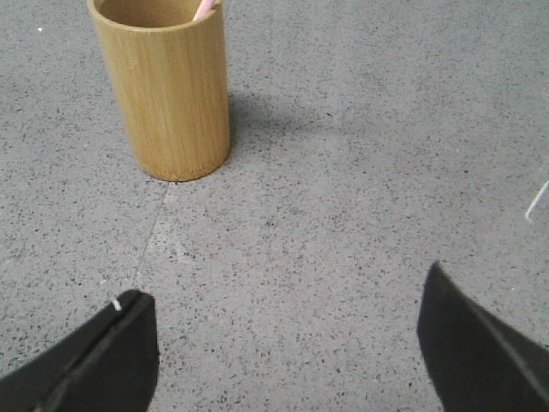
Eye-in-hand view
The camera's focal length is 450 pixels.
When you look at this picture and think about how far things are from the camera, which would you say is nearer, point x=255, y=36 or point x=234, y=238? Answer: point x=234, y=238
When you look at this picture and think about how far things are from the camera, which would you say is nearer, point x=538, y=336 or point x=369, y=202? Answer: point x=538, y=336
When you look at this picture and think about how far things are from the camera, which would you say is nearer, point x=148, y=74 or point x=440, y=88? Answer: point x=148, y=74
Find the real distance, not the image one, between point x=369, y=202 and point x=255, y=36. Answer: approx. 9.8in
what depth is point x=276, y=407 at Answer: approx. 10.2in
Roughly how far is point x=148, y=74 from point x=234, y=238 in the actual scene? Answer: approx. 4.9in
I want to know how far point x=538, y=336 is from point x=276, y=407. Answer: approx. 6.7in
